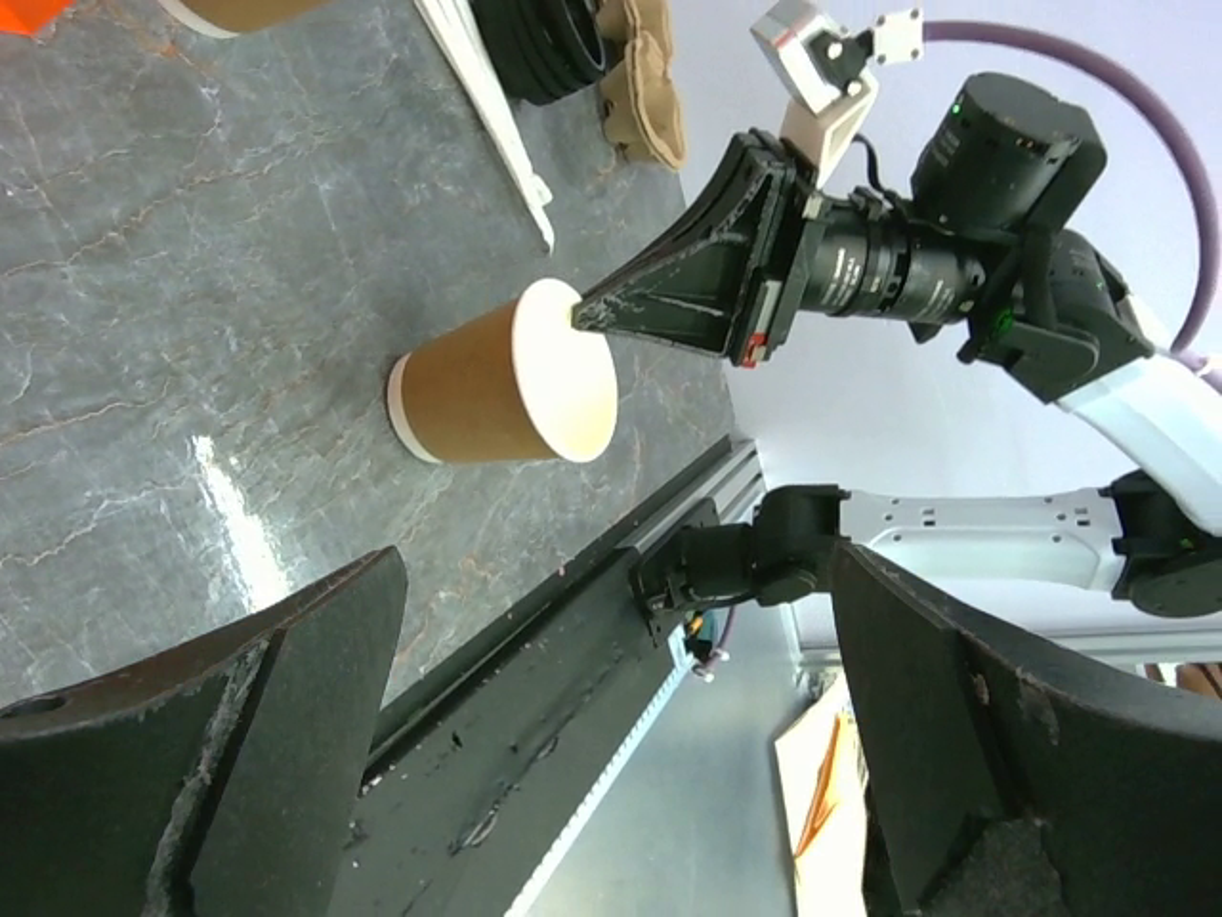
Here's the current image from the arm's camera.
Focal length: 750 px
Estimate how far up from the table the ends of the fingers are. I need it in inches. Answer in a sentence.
To bring its tips level with the table, the hand must descend 7.9in.
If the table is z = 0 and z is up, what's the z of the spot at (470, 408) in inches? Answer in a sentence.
Measured up from the table, the spot at (470, 408) is at 2.4in.
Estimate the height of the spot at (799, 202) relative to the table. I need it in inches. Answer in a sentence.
Measured up from the table, the spot at (799, 202) is at 8.3in.
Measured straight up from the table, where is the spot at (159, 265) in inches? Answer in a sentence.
Relative to the table, the height of the spot at (159, 265) is 0.0in.
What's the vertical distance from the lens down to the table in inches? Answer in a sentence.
The camera is 10.7in above the table.
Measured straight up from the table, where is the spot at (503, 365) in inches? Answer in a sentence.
Measured up from the table, the spot at (503, 365) is at 3.4in.
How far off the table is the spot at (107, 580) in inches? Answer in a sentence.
Relative to the table, the height of the spot at (107, 580) is 0.0in.
